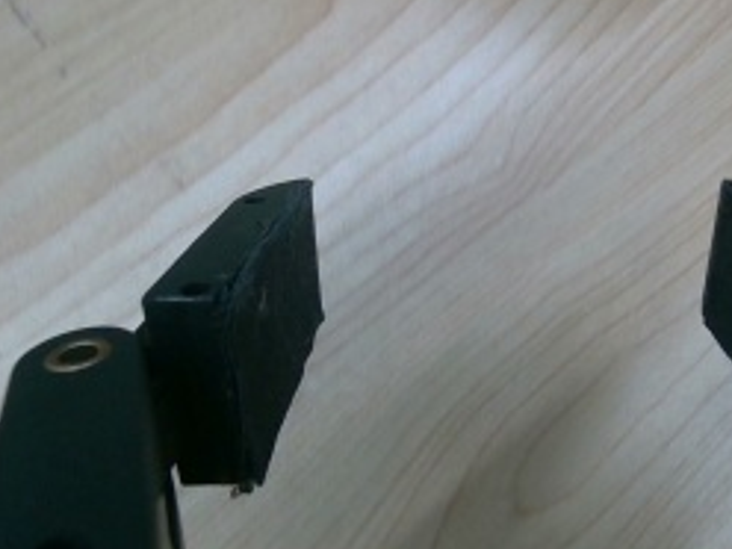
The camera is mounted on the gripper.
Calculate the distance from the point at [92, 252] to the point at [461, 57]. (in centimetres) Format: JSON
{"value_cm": 9.7}
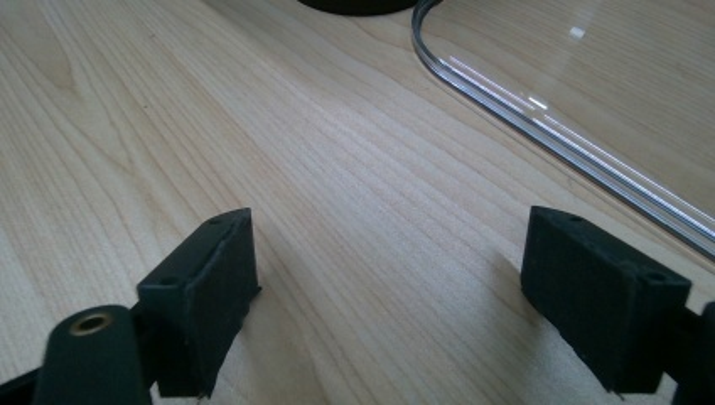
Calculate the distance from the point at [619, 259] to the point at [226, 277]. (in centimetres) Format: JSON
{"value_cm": 7.0}
